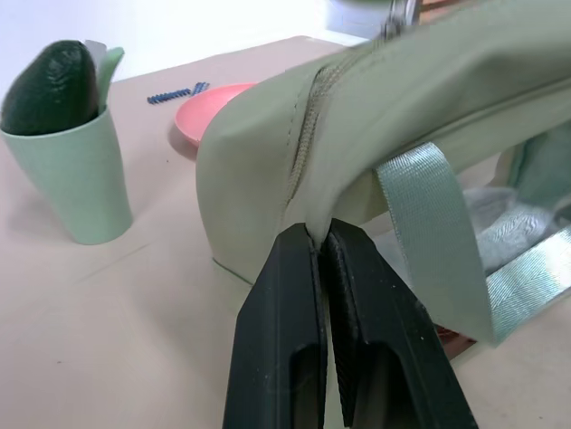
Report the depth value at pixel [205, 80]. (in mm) 617 mm.
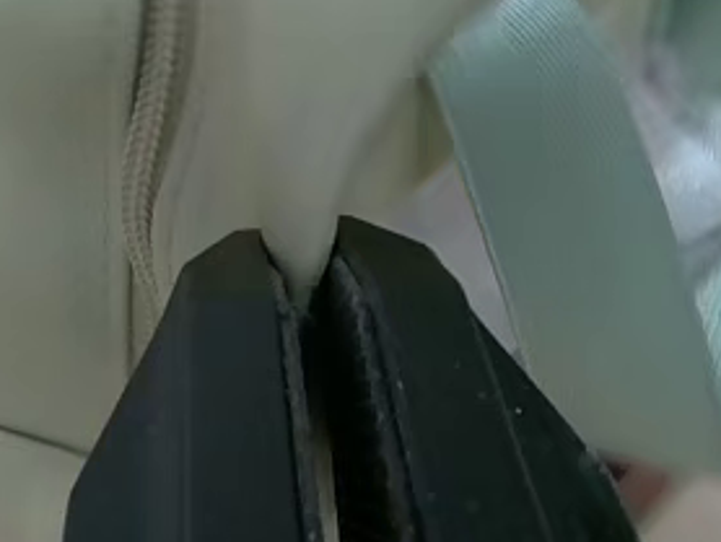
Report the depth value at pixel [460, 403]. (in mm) 70 mm.
